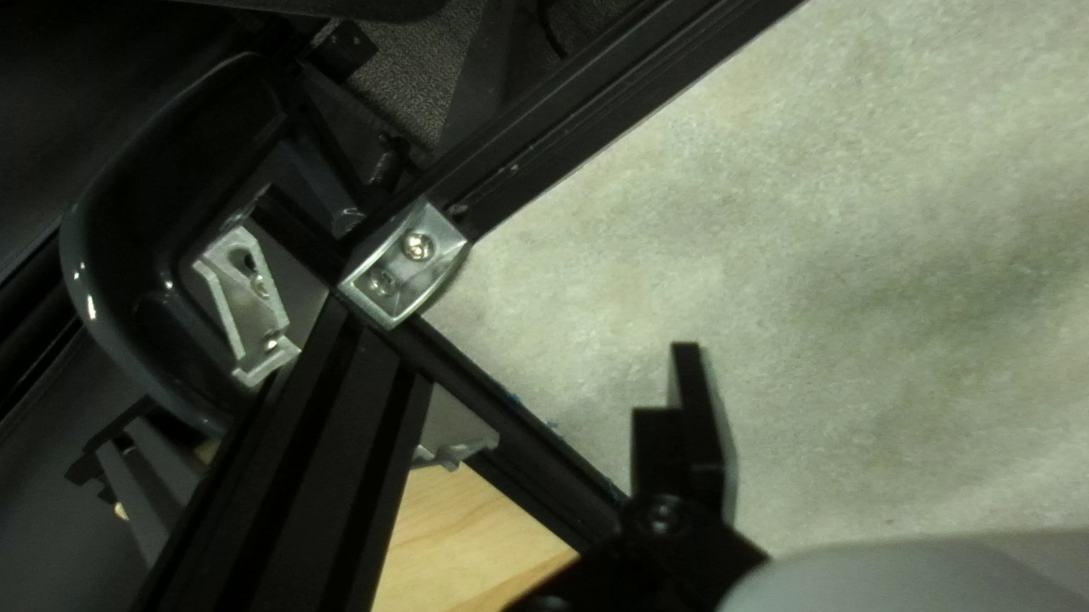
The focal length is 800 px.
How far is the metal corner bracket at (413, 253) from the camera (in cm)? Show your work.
Real size: about 3.5 cm
Endpoints: (360, 307), (448, 219)
Size in pixels = sqrt((448 - 360)^2 + (307 - 219)^2) = 124 px
Depth = focal length * real size / size in pixels = 800 * 3.5 / 124 = 22.6 cm
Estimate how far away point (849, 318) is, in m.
0.249
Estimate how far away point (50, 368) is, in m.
0.542
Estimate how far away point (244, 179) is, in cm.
28.0
